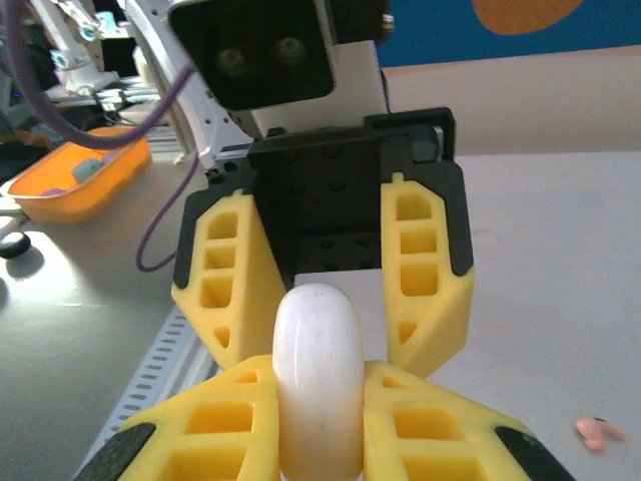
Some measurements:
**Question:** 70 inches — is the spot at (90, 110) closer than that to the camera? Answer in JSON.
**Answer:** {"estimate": true}

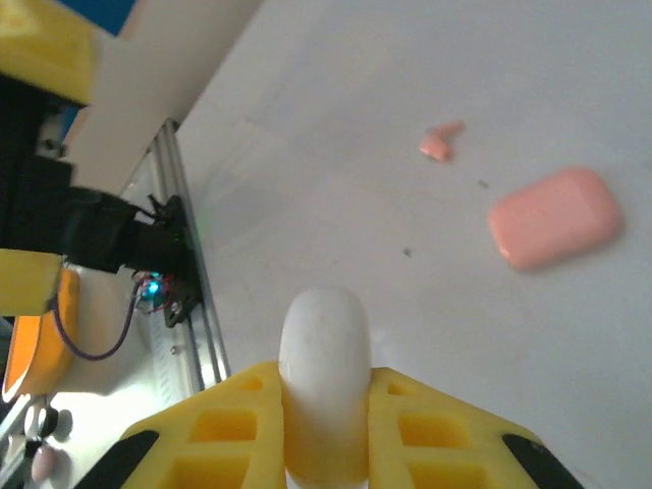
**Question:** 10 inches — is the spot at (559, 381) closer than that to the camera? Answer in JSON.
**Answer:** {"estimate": true}

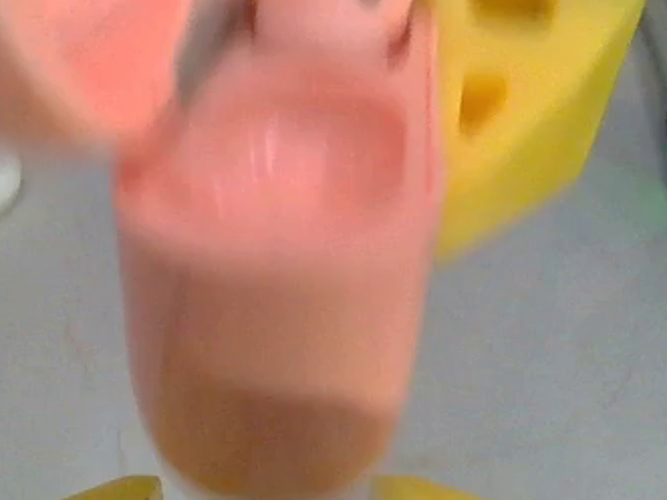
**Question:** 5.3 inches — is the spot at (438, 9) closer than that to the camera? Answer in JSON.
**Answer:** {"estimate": true}

